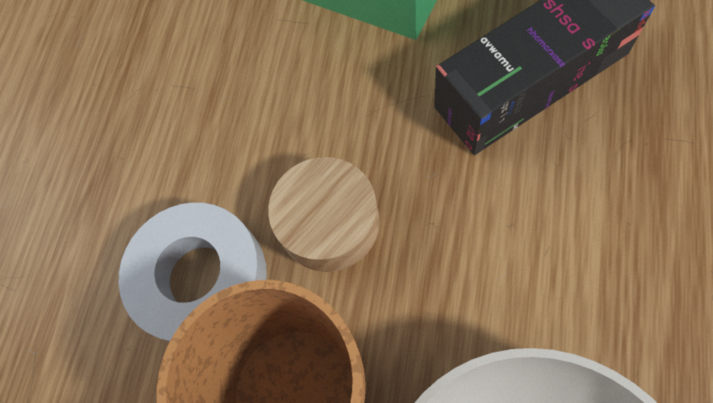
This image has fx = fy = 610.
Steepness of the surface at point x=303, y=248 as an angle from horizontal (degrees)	0 degrees
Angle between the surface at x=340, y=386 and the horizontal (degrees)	0 degrees
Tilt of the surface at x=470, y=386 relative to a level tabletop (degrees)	62 degrees
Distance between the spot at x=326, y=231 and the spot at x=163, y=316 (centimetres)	8.5 cm
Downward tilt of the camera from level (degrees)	69 degrees
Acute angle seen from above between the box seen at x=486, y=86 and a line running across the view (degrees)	33 degrees
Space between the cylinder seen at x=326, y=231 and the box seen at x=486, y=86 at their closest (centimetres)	5.5 cm
